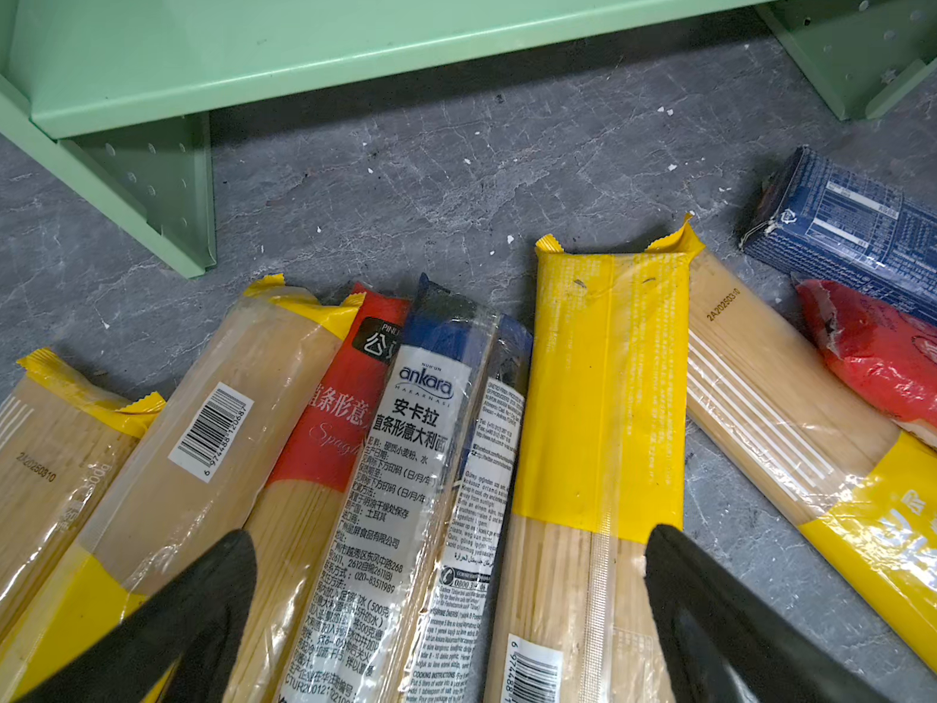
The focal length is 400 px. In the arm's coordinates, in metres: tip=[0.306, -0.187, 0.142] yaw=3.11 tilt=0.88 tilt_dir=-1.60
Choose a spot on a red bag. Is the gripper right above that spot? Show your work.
Red bag: pixel (917, 372)
Going straight down, the gripper lands at: (448, 537)
Error right in the picture ≈ 0.234 m
Error up in the picture ≈ 0.067 m
Picture right, in the arm's axes = (cos(yaw), sin(yaw)) = (cos(3.11), sin(3.11)) = (-1.000, 0.032)
Picture up, in the arm's axes = (-sin(yaw), cos(yaw)) = (-0.032, -1.000)
Move = error right × picture right + error up × picture up = 0.234 × (-1.000, 0.032) + 0.067 × (-0.032, -1.000) = (-0.236, -0.060) m
New position = tip + move = (0.306, -0.187) + (-0.236, -0.060) = (0.070, -0.247) m
Distance to move = √((-0.236)² + (-0.060)²) = 0.244 m
Lined up (within 0.02 m)? 0.244 ≥ 0.02, so no
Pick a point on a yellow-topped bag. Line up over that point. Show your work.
Yellow-topped bag: pixel (600, 478)
Going straight down, the gripper lands at: (448, 537)
Error right in the picture ≈ 0.074 m
Error up in the picture ≈ 0.023 m
Picture right, in the arm's axes = (cos(yaw), sin(yaw)) = (cos(3.11), sin(3.11)) = (-1.000, 0.032)
Picture up, in the arm's axes = (-sin(yaw), cos(yaw)) = (-0.032, -1.000)
Move = error right × picture right + error up × picture up = 0.074 × (-1.000, 0.032) + 0.023 × (-0.032, -1.000) = (-0.075, -0.021) m
New position = tip + move = (0.306, -0.187) + (-0.075, -0.021) = (0.231, -0.208) m
Distance to move = √((-0.075)² + (-0.021)²) = 0.078 m
Lined up before the move (within 0.02 m)? 0.078 ≥ 0.02, so no
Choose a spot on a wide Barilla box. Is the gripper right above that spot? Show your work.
Wide Barilla box: pixel (838, 226)
Going straight down, the gripper lands at: (448, 537)
Error right in the picture ≈ 0.238 m
Error up in the picture ≈ 0.157 m
Picture right, in the arm's axes = (cos(yaw), sin(yaw)) = (cos(3.11), sin(3.11)) = (-1.000, 0.032)
Picture up, in the arm's axes = (-sin(yaw), cos(yaw)) = (-0.032, -1.000)
Move = error right × picture right + error up × picture up = 0.238 × (-1.000, 0.032) + 0.157 × (-0.032, -1.000) = (-0.243, -0.149) m
New position = tip + move = (0.306, -0.187) + (-0.243, -0.149) = (0.063, -0.336) m
Distance to move = √((-0.243)² + (-0.149)²) = 0.285 m
Lined up (within 0.02 m)? 0.285 ≥ 0.02, so no
